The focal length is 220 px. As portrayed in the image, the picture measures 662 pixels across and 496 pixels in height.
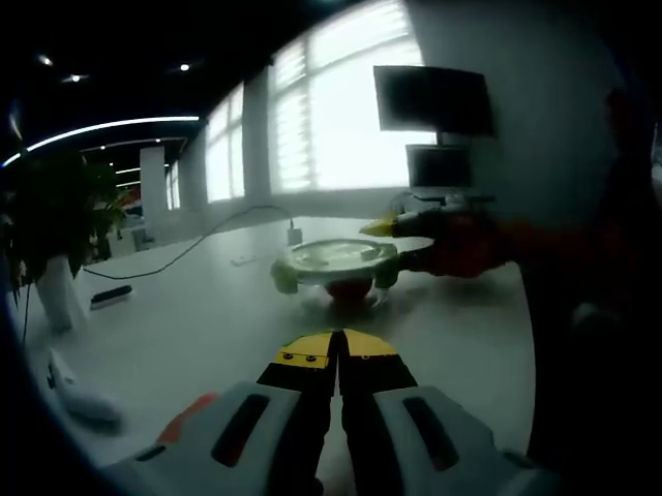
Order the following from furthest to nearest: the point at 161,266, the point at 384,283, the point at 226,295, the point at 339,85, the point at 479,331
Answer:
the point at 339,85 > the point at 161,266 > the point at 226,295 > the point at 384,283 > the point at 479,331

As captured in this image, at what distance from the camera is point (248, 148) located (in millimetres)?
2621

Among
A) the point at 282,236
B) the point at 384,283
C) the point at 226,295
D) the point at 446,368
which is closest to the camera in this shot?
the point at 446,368

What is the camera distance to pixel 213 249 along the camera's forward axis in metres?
0.684

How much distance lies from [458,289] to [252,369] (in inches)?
12.24

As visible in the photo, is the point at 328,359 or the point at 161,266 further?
the point at 161,266

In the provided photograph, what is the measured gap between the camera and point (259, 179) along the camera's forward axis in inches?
100.75

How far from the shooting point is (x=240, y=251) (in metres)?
0.636

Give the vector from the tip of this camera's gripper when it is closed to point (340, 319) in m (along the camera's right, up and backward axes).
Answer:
(0.005, -0.050, -0.140)

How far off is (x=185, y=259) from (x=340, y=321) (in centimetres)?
56.5

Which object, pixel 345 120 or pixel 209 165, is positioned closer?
pixel 345 120

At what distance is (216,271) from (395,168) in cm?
142.6

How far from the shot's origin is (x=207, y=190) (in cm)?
373.2

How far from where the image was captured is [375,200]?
1686 mm

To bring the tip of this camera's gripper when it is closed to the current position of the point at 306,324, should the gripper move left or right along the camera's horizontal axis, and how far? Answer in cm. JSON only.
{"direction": "left", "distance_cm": 3.7}

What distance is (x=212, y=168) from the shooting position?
11.504ft

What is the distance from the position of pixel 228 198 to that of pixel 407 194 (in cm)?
306.4

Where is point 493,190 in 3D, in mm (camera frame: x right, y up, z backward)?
(892, 288, -1002)

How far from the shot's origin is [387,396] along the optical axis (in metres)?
0.054

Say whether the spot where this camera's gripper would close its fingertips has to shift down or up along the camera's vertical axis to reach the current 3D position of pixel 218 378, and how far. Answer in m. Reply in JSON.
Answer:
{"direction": "down", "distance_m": 0.081}

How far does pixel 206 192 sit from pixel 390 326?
462.3 cm

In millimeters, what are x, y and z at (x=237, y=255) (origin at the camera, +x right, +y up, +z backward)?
(-295, -44, -588)

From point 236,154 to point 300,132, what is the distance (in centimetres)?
147.8

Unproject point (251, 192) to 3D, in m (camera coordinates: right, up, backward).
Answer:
(-1.156, 0.638, -2.701)

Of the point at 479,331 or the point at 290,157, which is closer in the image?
the point at 479,331

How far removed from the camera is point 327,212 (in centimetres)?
200.3

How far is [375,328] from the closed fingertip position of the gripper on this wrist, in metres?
0.137
